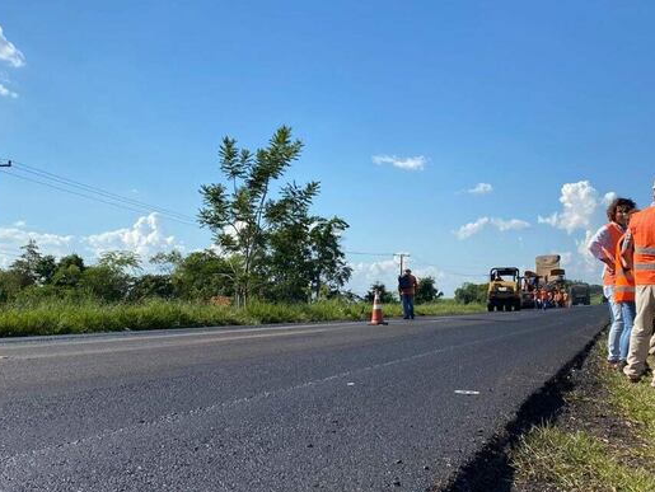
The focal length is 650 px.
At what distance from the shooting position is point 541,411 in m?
5.22

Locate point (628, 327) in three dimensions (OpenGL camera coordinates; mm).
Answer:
(3527, -954, -7392)

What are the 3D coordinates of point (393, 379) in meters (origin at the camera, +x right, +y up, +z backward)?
(0.64, -1.29, -6.21)

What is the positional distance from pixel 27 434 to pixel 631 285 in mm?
6240

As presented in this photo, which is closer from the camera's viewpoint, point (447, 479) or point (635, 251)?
point (447, 479)

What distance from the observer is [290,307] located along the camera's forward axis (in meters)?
23.5

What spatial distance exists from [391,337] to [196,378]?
622cm

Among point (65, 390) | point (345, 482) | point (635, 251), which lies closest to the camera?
point (345, 482)

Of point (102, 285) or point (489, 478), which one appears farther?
point (102, 285)

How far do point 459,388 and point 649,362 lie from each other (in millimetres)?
4399

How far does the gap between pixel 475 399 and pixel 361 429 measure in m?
1.59

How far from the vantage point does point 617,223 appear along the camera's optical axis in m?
7.75

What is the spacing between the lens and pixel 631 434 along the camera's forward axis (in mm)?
4447

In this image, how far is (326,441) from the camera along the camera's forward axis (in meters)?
3.71

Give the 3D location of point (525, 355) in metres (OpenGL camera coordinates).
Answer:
(2.80, -1.55, -9.01)

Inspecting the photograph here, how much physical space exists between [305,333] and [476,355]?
15.3 feet

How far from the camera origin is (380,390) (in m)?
5.52

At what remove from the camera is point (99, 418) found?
4203 mm

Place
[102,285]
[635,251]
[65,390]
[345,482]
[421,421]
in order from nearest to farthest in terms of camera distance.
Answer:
[345,482], [421,421], [65,390], [635,251], [102,285]

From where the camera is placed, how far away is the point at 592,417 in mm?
5074

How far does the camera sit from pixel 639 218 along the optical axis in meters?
6.46

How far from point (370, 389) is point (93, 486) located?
3.07 meters

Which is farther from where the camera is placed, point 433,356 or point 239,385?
point 433,356
